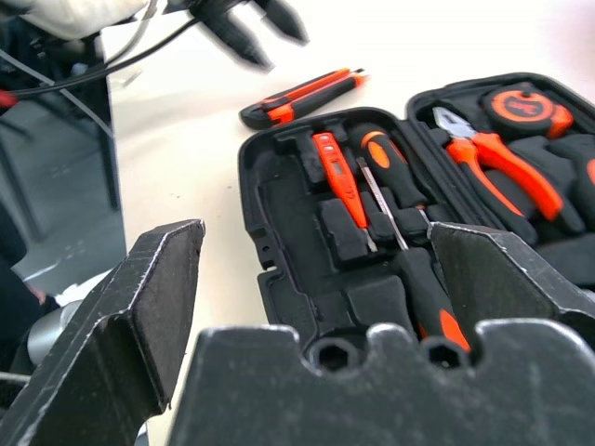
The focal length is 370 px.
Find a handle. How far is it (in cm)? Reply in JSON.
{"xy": [385, 158], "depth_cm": 28.5}
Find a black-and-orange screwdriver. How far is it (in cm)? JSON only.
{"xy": [341, 180], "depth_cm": 27.6}
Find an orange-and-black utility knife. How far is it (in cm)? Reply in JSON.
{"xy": [288, 106], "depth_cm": 35.9}
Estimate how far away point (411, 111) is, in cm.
31.4
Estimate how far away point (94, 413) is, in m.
0.06
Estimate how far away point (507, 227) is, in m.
0.24
